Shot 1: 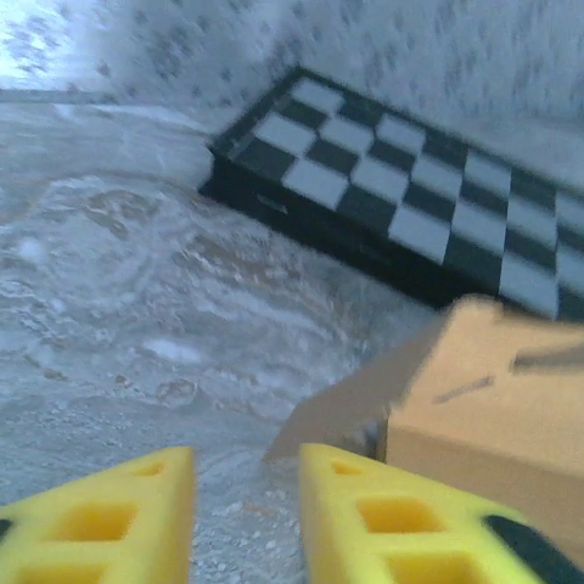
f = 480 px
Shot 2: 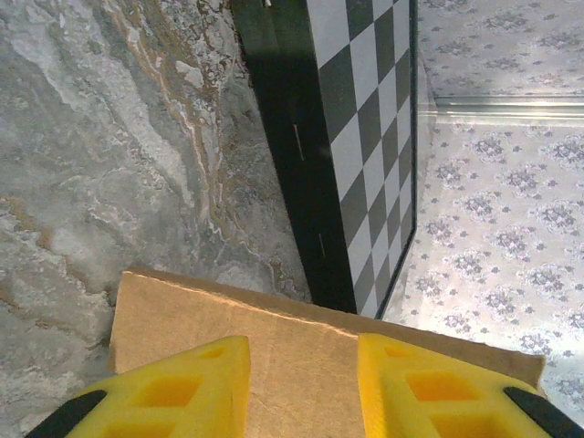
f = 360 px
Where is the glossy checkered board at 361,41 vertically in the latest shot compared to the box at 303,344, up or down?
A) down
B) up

B)

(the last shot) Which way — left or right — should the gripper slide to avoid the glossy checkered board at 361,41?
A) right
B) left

B)

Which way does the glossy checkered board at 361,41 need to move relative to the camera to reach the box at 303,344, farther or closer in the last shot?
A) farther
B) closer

B)

